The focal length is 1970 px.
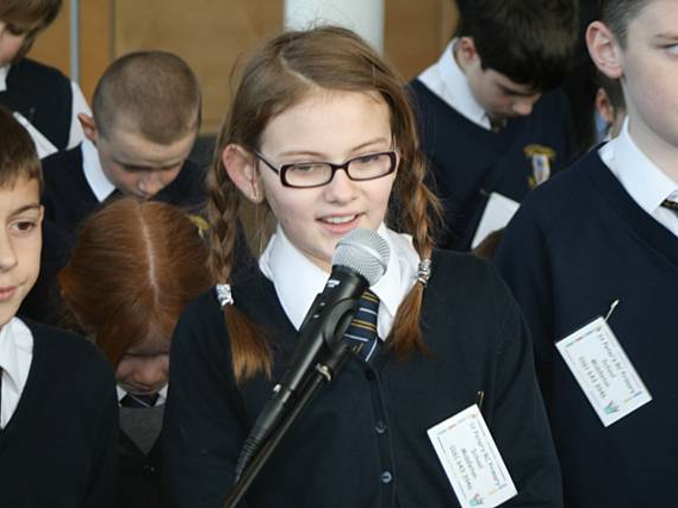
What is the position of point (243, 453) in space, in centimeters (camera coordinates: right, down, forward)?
(-10, 21, 202)

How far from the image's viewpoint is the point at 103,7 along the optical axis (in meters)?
7.24

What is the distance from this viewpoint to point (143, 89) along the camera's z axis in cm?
495

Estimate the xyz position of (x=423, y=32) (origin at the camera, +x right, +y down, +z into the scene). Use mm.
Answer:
(370, -970, 8605)

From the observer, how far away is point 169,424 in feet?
9.39

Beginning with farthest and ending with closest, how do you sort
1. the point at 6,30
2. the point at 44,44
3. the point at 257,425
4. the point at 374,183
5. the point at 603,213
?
the point at 44,44 → the point at 6,30 → the point at 603,213 → the point at 374,183 → the point at 257,425

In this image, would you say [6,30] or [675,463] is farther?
[6,30]

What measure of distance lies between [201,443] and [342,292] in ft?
2.39

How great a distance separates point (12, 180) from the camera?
9.80 feet

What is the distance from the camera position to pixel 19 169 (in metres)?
3.02

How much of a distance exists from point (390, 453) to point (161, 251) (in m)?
1.06

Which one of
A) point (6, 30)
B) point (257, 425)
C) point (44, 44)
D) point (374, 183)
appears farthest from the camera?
point (44, 44)

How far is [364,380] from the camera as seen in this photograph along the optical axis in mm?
2807

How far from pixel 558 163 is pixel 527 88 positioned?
1.15 feet

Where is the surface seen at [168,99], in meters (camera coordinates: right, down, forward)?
(-0.43, -0.39, 4.93)

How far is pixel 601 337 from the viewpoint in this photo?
3.24 meters

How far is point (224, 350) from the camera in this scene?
9.40ft

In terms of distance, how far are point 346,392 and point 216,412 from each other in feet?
0.62

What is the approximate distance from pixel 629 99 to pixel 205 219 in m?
1.28

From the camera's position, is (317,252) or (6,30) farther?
(6,30)

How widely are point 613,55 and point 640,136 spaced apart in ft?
0.50

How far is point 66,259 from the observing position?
12.9ft

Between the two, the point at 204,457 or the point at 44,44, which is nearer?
the point at 204,457
